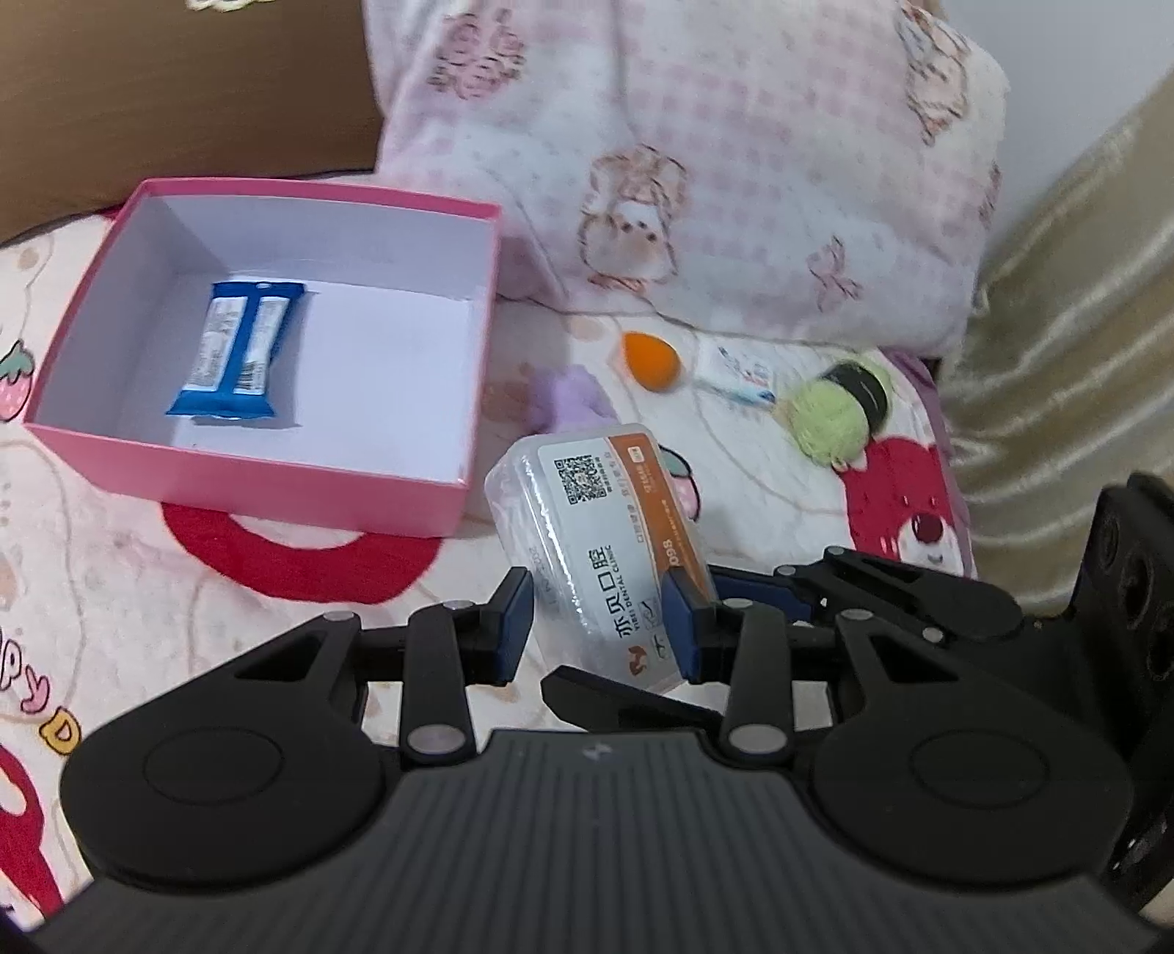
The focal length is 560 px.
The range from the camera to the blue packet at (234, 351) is 14.1 in.
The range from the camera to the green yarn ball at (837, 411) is 19.0 in.
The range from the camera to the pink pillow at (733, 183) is 16.0 in.
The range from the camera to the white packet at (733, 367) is 20.2 in.
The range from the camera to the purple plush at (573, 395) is 17.4 in.
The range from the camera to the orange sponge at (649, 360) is 18.4 in.
